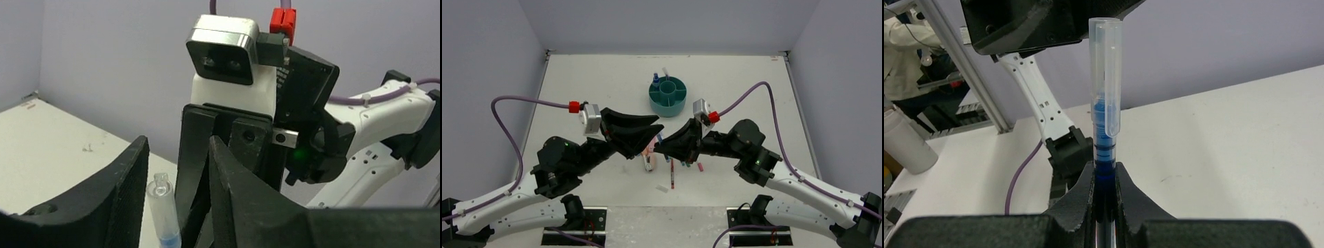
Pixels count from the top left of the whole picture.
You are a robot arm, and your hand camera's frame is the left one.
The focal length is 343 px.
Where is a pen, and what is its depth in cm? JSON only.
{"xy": [163, 220], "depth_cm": 14.9}
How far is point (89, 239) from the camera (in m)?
0.060
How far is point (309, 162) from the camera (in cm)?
32.0
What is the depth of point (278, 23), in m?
0.211
